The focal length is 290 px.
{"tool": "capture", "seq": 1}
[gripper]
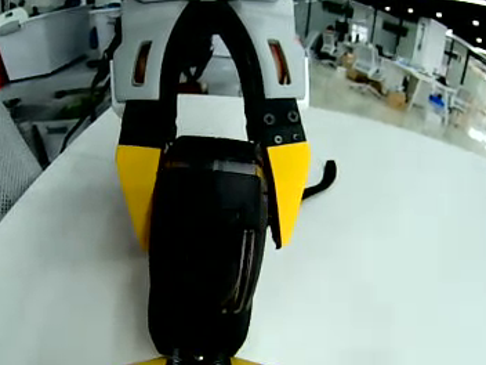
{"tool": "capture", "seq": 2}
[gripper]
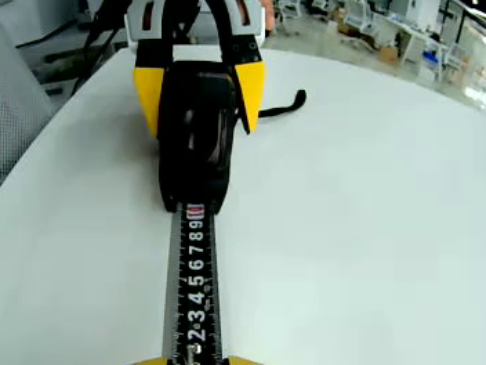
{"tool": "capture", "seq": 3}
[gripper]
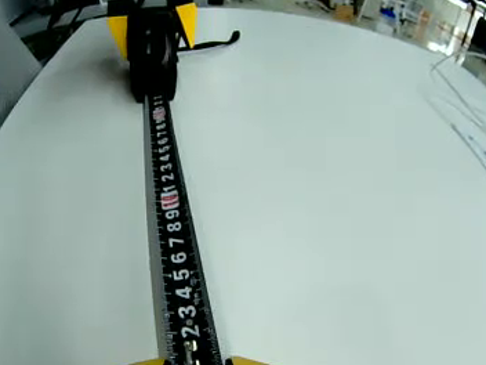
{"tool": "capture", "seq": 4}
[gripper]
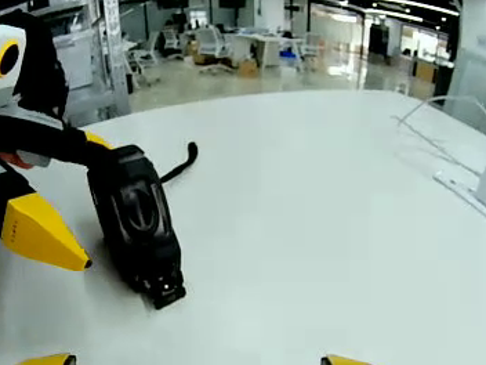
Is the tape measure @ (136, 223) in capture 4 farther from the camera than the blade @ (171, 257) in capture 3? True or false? True
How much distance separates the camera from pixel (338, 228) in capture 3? Approx. 7.5 inches
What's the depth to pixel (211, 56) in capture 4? Approx. 182.9 inches
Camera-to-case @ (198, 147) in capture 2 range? Approx. 6.4 inches
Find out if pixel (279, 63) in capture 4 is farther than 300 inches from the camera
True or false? False
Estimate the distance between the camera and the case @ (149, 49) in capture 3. Approx. 9.2 inches
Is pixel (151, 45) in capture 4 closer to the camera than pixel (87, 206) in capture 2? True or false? False
